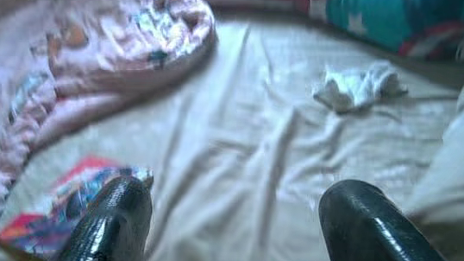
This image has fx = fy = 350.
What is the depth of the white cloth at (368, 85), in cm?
71.6
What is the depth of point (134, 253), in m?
0.084
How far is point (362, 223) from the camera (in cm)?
7.8
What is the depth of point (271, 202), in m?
0.524
